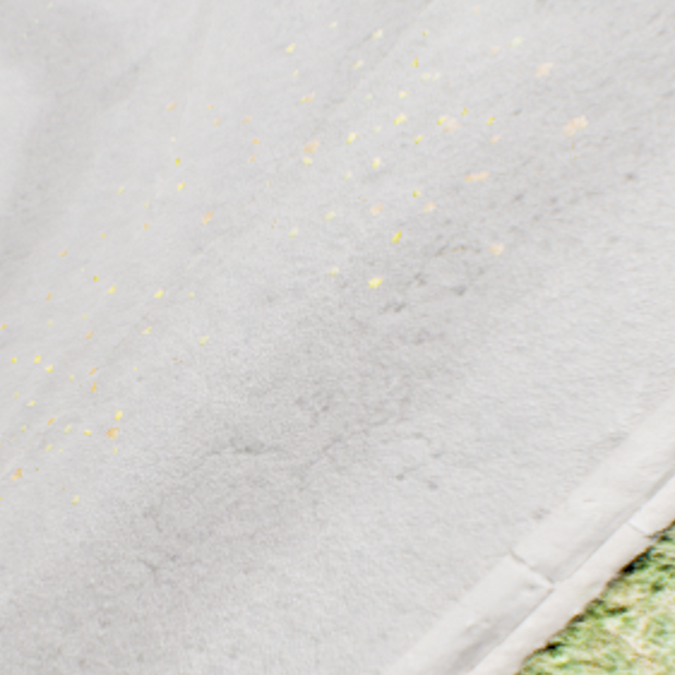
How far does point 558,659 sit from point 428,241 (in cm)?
304

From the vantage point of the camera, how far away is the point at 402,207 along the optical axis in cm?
602

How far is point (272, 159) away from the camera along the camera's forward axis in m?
7.21

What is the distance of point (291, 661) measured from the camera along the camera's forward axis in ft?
14.1

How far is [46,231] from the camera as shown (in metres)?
8.72

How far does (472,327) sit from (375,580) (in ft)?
5.65

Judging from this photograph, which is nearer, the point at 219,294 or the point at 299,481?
the point at 299,481

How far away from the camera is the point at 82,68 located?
35.0ft

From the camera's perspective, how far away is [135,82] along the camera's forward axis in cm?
955

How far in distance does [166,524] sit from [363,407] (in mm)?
1676

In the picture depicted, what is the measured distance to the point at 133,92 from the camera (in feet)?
31.0

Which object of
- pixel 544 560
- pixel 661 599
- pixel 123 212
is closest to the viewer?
pixel 661 599

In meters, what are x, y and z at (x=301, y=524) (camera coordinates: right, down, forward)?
(-0.24, 1.22, 4.82)

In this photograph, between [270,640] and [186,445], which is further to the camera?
[186,445]

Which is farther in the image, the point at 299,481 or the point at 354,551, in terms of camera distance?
the point at 299,481

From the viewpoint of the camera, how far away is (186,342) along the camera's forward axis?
21.0ft

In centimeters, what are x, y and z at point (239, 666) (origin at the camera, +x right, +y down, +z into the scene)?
(-60, 202, 444)

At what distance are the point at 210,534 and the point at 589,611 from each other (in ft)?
8.30

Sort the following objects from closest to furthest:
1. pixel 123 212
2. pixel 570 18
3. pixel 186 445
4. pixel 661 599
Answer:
1. pixel 661 599
2. pixel 186 445
3. pixel 570 18
4. pixel 123 212

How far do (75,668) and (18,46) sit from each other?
10946mm

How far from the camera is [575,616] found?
3.68 metres

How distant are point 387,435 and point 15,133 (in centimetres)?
834

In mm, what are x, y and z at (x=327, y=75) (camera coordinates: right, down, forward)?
(-147, -2321, 7496)
